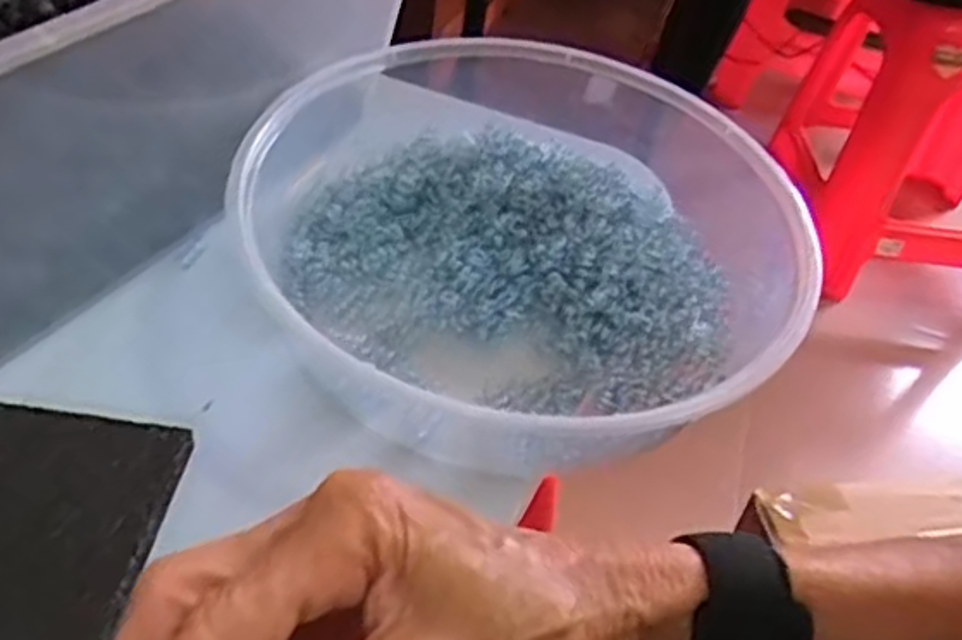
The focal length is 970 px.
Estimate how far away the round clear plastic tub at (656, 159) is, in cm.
43.2
